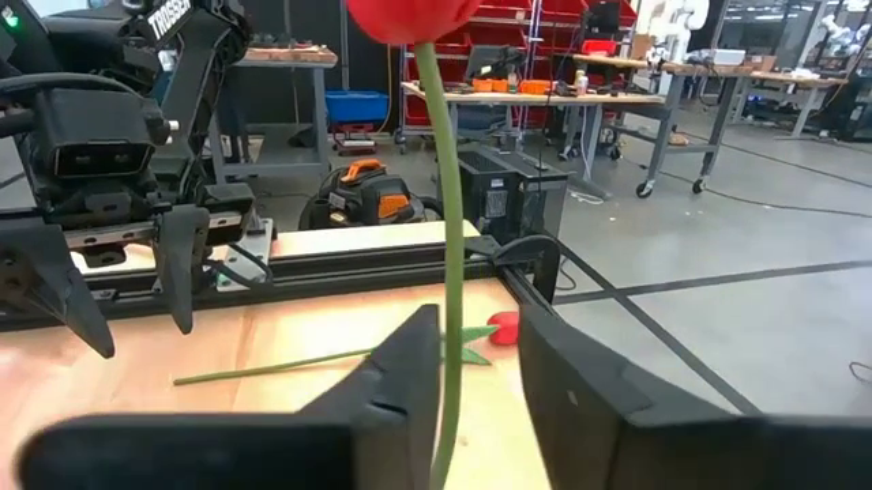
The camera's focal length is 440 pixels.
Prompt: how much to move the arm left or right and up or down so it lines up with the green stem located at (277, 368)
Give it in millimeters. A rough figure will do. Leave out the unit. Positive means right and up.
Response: -154, -181

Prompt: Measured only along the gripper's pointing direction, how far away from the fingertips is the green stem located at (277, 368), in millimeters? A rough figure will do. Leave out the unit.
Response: 230

